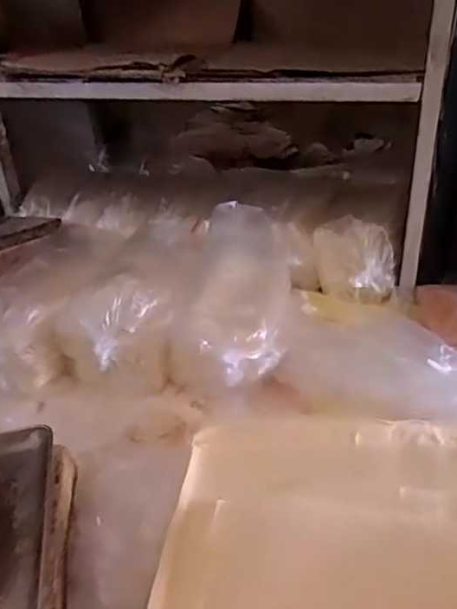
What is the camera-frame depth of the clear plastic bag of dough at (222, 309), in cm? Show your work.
Edge pixels: (264, 211), (202, 393)
Physical size across the view ≈ 28.0 cm
Size in the image = √((264 − 202)² + (393 − 211)²) = 192 px
Focal length ≈ 560 px
Depth = focal length × physical size ÷ size in the image = 560 × 28.0 ÷ 192 = 81.7 cm
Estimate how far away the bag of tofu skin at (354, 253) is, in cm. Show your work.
Edge pixels: (351, 216), (351, 300)
Physical size across the view ≈ 13.6 cm
Size in the image = 300 − 216 = 84 px
Depth = focal length × physical size ÷ size in the image = 560 × 13.6 ÷ 84 = 90.7 cm
